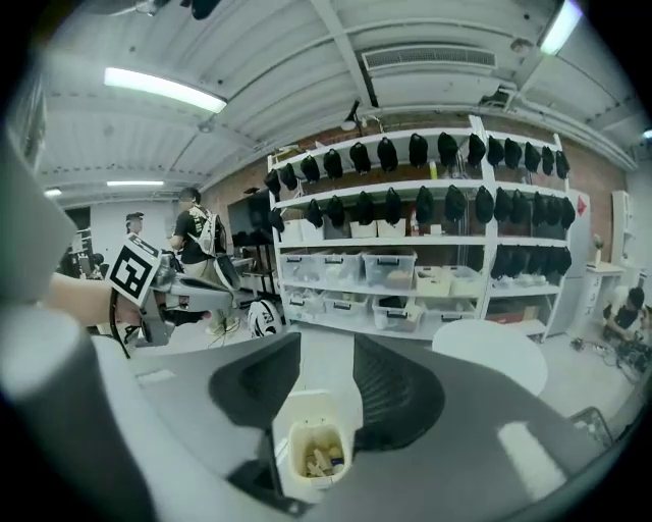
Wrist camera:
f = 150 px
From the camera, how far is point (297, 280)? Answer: 1.6m
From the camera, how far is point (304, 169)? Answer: 1.2m
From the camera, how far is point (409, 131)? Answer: 0.9m
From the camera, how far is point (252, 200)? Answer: 1.9m
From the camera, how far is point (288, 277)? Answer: 1.7m
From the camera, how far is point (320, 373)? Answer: 1.1m
